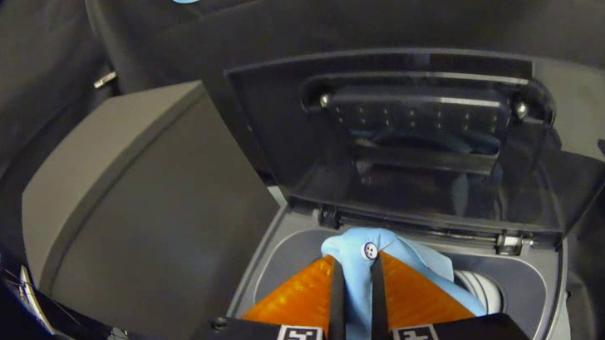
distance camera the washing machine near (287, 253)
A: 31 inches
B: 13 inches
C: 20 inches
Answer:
B
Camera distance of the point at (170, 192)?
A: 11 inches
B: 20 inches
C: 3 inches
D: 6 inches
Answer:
A
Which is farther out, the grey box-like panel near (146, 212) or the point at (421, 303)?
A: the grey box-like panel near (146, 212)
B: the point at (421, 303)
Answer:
A
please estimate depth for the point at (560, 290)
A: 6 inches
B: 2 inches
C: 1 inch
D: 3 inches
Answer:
A
